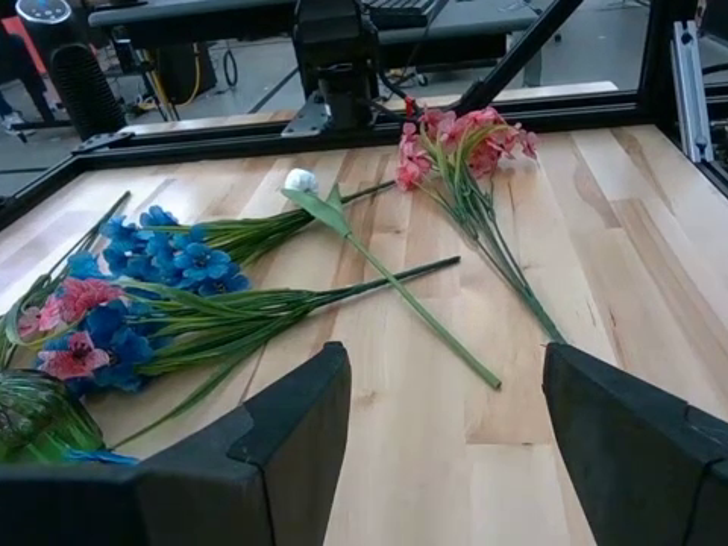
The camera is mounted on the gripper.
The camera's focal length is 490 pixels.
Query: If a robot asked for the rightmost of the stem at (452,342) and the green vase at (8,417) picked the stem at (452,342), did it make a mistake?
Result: No.
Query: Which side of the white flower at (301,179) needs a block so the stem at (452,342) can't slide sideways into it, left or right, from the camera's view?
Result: Right.
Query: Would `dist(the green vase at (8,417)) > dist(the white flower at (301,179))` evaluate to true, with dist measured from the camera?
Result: No.
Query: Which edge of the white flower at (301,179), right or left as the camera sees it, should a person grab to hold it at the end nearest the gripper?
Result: Right.
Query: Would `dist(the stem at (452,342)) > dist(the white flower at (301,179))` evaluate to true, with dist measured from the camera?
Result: No.
